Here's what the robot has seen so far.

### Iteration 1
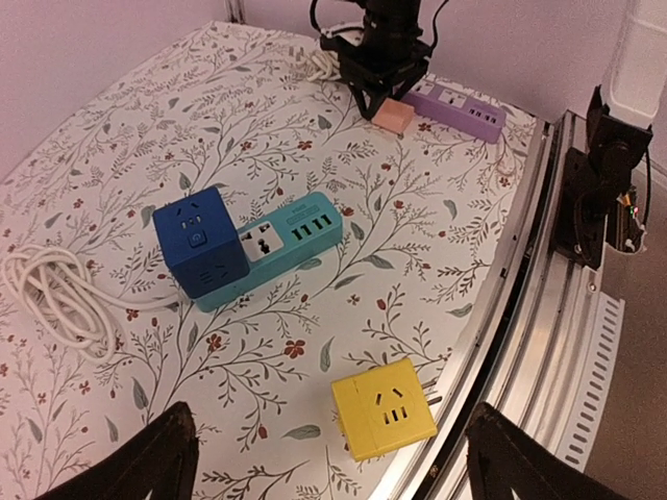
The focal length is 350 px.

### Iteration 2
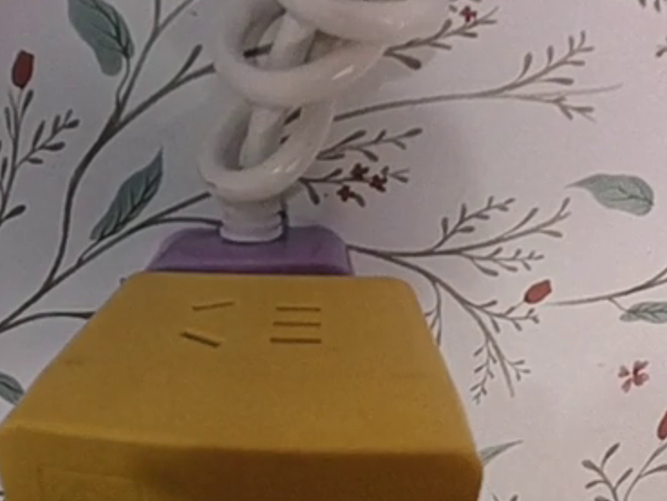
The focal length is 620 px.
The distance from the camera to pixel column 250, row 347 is 8.7 cm.
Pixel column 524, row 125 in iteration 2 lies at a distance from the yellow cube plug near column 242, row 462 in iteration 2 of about 11.9 cm.
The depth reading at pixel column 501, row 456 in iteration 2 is 17.3 cm.
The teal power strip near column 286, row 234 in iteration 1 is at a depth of 32.3 cm.
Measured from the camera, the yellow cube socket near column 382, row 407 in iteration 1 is 21.7 cm away.
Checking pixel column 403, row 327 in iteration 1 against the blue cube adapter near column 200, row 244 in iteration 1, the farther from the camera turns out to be pixel column 403, row 327 in iteration 1.
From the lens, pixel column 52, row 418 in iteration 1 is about 24.9 cm away.
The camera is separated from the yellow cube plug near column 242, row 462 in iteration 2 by 6.4 cm.
